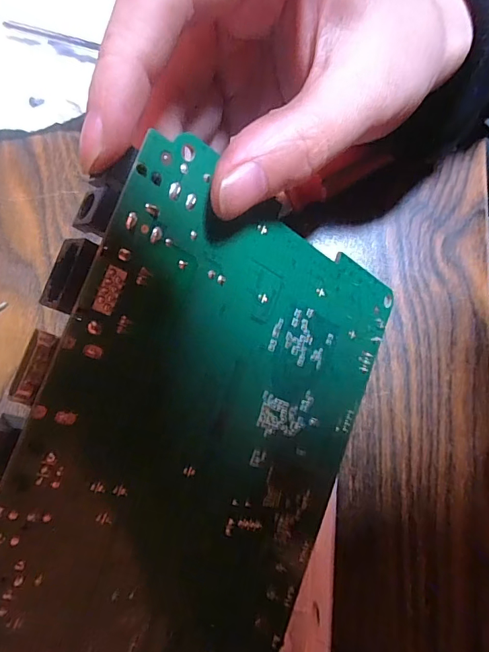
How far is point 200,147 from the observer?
0.097m

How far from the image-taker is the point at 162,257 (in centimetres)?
9.5

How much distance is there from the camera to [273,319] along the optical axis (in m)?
0.122

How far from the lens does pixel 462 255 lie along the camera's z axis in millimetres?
239

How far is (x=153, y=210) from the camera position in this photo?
0.300 ft

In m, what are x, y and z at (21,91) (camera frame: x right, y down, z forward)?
(-0.123, -0.130, 0.218)

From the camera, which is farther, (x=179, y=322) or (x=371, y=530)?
(x=371, y=530)

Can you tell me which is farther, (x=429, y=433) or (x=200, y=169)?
(x=429, y=433)

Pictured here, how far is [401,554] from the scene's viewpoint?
21.9cm

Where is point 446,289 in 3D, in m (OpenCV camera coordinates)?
(0.100, -0.020, 0.235)

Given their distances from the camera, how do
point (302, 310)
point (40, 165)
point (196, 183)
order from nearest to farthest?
point (196, 183)
point (302, 310)
point (40, 165)

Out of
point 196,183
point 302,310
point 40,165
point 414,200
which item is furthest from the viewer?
point 414,200

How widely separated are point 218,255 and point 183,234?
0.45 inches

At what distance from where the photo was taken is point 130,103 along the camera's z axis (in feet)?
0.266

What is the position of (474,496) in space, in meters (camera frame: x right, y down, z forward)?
(0.104, 0.078, 0.224)

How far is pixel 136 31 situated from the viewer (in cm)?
7.9

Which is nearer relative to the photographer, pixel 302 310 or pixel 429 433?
pixel 302 310

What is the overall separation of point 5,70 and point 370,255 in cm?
22.3

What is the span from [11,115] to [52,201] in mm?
55

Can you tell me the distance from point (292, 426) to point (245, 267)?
0.168 feet

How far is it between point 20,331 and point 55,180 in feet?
0.269

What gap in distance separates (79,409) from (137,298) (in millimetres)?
26

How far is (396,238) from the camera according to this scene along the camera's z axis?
0.774 ft
